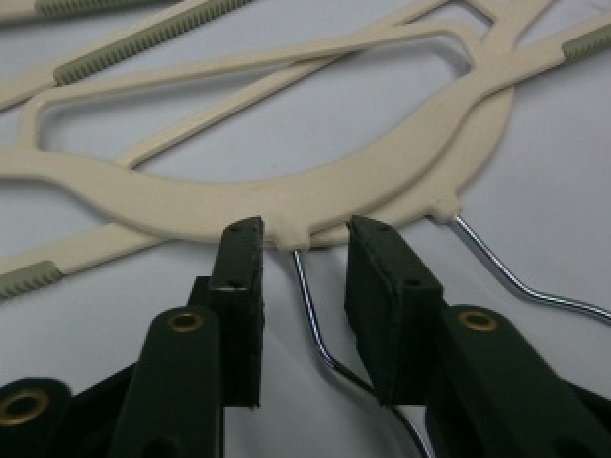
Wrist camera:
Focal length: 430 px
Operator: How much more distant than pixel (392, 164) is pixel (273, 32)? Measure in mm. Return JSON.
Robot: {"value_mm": 32}
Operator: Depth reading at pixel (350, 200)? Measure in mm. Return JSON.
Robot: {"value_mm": 119}
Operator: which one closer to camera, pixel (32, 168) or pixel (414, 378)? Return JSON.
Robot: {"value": "pixel (414, 378)"}
